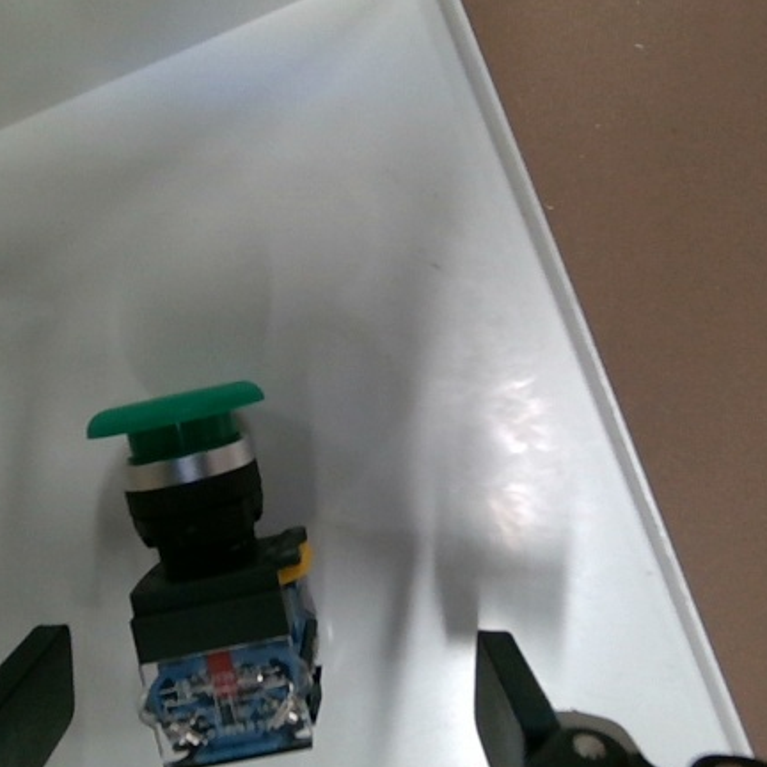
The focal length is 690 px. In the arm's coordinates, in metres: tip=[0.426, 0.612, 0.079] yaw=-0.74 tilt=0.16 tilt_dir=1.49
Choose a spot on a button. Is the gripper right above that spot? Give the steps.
Button: pixel (205, 563)
Where the gripper would land: (280, 646)
Gap right in the picture ≈ -0.012 m
Gap up in the picture ≈ 0.025 m
Picture right, in the arm's axes = (cos(yaw), sin(yaw)) = (cos(-0.74), sin(-0.74)) = (0.738, -0.674)
Picture up, in the arm's axes = (-sin(yaw), cos(yaw)) = (0.674, 0.738)
Move = gap right × picture right + gap up × picture up = -0.012 × (0.738, -0.674) + 0.025 × (0.674, 0.738) = (0.008, 0.027) m
New position = tip + move = (0.426, 0.612) + (0.008, 0.027) = (0.434, 0.639) m
Distance to move = √(0.008² + 0.027²) = 0.028 m
Lined up (within 0.02 m)? 0.028 ≥ 0.02, so no
